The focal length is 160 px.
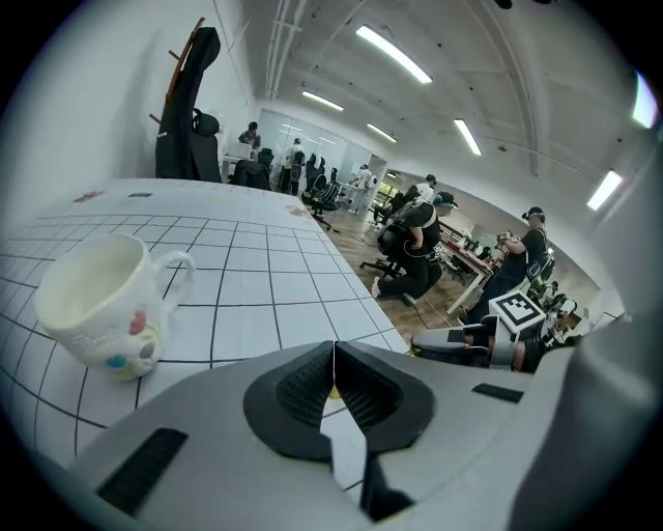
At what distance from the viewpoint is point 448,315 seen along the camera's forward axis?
1.736 meters

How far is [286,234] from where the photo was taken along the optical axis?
14.17 inches

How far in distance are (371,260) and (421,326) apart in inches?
45.55

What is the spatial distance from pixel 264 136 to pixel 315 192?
3.378 metres

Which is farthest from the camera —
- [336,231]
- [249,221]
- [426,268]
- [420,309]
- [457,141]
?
[457,141]

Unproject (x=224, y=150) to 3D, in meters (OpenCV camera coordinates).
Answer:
(-1.936, -2.008, 2.082)

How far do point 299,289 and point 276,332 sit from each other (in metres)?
0.080

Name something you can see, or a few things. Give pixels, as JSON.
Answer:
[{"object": "coat stand", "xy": [184, 98]}]

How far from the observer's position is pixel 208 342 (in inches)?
4.62

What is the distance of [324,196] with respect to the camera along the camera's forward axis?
230.7 centimetres

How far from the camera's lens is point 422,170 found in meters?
4.136

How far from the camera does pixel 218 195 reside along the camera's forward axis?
1.435ft

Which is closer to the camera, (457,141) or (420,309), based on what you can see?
(420,309)

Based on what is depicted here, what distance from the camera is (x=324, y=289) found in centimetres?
24.6

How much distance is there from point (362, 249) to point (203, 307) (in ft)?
8.168

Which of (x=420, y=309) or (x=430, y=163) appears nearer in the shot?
(x=420, y=309)

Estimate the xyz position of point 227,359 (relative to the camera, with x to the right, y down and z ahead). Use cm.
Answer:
(-9.7, 8.8, 11.4)

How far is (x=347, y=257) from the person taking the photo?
2.094m
